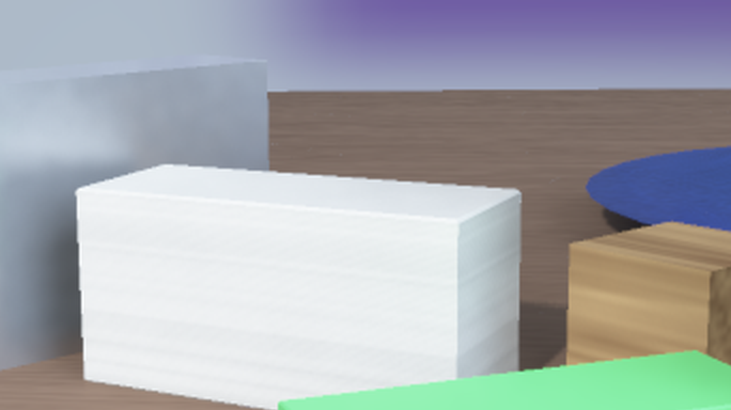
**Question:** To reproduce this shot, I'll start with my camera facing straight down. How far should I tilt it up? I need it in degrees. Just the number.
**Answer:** 79

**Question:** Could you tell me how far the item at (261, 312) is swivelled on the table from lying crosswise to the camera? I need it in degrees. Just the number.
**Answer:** 25

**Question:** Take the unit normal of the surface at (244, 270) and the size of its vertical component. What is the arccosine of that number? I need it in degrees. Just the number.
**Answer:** 90

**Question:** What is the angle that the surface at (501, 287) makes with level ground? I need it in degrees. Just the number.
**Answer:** 90

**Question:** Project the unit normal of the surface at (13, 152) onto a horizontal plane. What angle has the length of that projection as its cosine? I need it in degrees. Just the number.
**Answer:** 0

